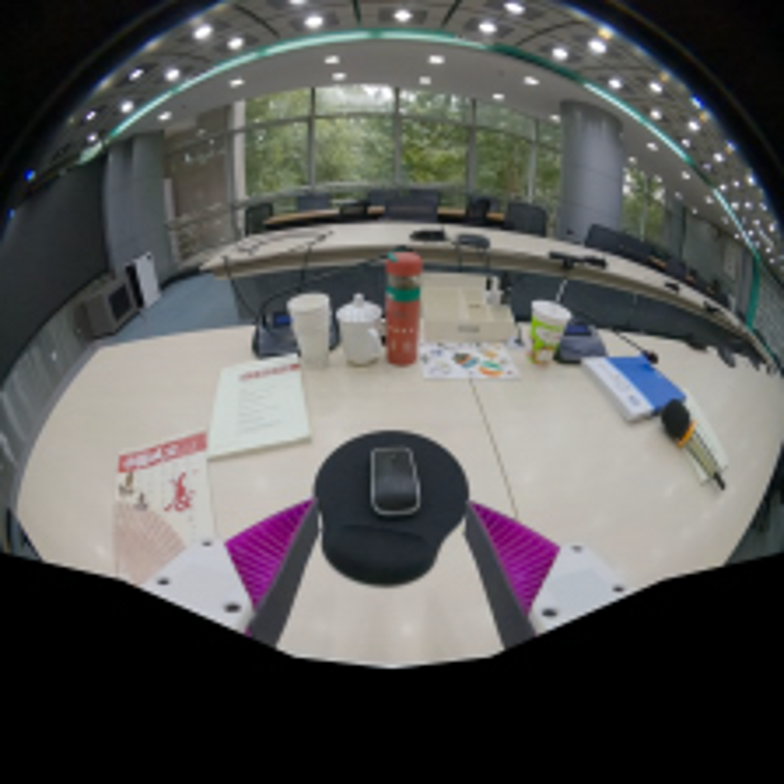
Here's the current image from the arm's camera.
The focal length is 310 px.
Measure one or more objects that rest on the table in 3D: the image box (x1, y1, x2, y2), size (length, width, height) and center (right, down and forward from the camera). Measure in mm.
black mouse pad: [315, 430, 469, 584], [219, 203, 18], [-4, 141, 380] mm

